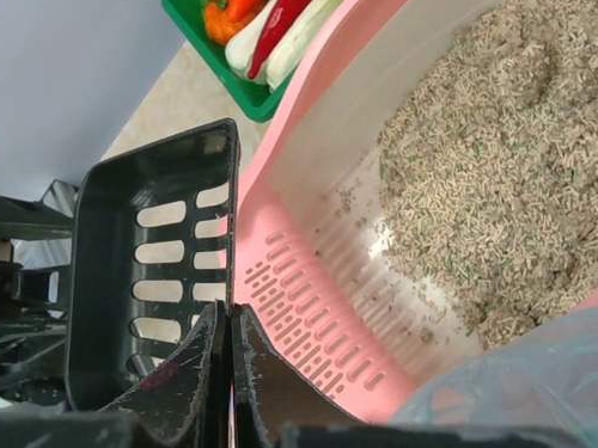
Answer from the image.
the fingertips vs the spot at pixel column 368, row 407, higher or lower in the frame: Higher
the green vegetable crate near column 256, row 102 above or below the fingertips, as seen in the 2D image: Above
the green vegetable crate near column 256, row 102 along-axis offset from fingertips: 0.343 meters
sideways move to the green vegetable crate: Right 0.017 meters
